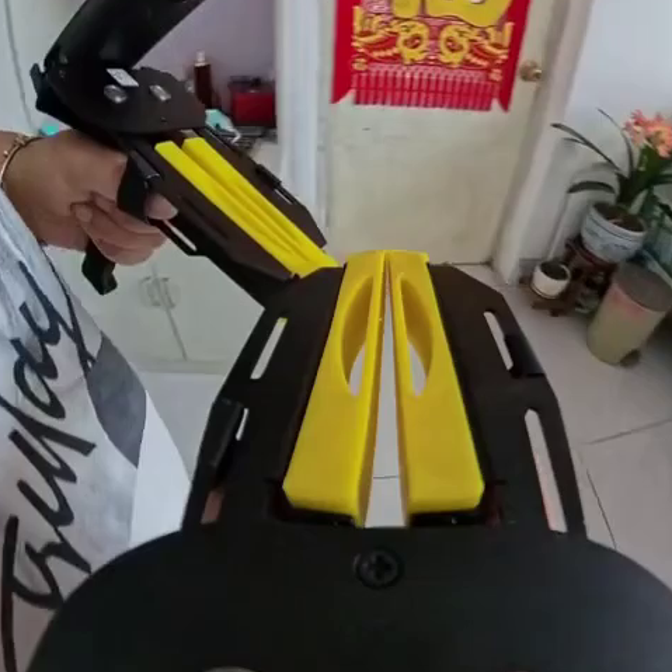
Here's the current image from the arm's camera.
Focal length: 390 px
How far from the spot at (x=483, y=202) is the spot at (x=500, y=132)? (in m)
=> ~0.31 m
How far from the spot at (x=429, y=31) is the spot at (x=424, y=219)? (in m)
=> ~0.75 m
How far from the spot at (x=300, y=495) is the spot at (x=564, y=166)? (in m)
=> ~1.52 m
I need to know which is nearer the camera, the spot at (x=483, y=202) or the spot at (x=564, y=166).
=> The spot at (x=564, y=166)
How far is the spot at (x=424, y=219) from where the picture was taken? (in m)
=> ~1.54 m
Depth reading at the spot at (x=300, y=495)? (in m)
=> ~0.07 m
